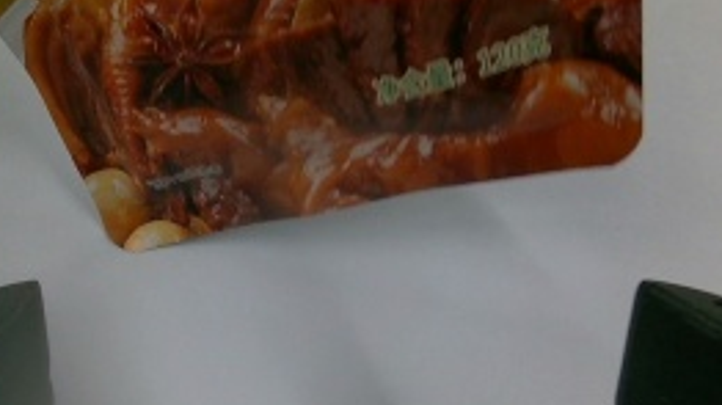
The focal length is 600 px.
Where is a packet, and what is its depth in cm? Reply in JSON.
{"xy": [296, 75], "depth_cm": 15.3}
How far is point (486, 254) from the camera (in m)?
0.195
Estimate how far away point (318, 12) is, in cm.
14.1
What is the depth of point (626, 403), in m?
0.091
